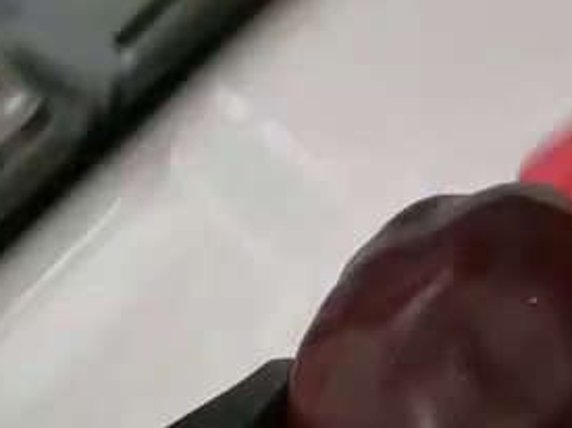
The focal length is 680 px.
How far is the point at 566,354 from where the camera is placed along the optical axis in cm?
7.3

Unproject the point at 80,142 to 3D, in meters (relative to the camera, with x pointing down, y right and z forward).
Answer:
(-0.032, -0.094, 0.347)

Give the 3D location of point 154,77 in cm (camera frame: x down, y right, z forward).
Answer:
(-6.4, -6.0, 34.9)

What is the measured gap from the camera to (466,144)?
0.892ft

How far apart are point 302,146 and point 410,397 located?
23.9cm

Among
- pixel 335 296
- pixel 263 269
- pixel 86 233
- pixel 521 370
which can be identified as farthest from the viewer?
pixel 86 233

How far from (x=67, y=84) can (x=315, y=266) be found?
15.4cm

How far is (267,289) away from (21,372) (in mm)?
122

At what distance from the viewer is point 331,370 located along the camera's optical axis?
85 mm

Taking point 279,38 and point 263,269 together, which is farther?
point 279,38

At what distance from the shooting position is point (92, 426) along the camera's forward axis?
0.292 m

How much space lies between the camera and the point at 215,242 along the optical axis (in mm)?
307

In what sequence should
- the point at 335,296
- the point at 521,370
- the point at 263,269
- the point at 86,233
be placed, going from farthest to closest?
the point at 86,233
the point at 263,269
the point at 335,296
the point at 521,370

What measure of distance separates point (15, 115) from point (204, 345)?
16.5 centimetres

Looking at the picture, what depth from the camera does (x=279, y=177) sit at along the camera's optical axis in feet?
1.008

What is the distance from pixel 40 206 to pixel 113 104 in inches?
2.39

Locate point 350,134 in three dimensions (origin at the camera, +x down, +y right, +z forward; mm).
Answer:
(-35, 29, 301)

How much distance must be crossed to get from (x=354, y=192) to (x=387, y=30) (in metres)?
0.086

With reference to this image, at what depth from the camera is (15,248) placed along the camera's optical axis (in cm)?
35.8

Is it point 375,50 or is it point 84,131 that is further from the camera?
point 84,131

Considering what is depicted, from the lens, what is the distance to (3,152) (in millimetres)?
364

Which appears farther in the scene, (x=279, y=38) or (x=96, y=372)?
(x=279, y=38)

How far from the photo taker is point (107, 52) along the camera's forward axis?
352 millimetres
